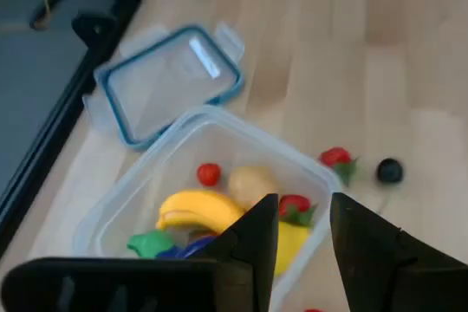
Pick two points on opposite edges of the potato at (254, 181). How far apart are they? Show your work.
Real size ≈ 4.3 cm
Edge pixels: (230, 195), (270, 173)
Size in the image = √((270 − 230)² + (195 − 173)²) = 46 px
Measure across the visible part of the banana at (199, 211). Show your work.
Real size ≈ 3.2 cm
Edge pixels: (199, 225), (201, 190)
Size in the image = √((201 − 199)² + (225 − 190)²) = 35 px
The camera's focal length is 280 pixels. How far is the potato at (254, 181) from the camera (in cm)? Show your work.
Distance = focal length × real size / size in the image = 280 × 4.3 / 46 = 26.2 cm
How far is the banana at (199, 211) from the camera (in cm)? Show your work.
Distance = focal length × real size / size in the image = 280 × 3.2 / 35 = 25.6 cm
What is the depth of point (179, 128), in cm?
32.5
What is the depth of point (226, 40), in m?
0.396
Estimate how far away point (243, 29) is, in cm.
41.7
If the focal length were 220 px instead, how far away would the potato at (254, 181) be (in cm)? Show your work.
Distance = focal length × real size / size in the image = 220 × 4.3 / 46 = 20.6 cm
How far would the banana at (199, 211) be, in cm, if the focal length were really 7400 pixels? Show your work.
Distance = focal length × real size / size in the image = 7400 × 3.2 / 35 = 676.6 cm
